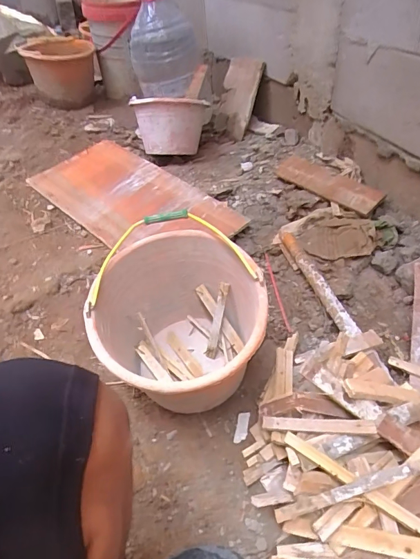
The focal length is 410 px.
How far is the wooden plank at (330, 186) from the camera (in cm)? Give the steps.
Edges: (280, 163), (377, 206)
Real size ~ 30.0 cm
Size in pixels = sqrt((377 - 280)**2 + (206 - 163)**2) = 106 px
Depth = focal length * real size / size in pixels = 410 * 30.0 / 106 = 116.0 cm
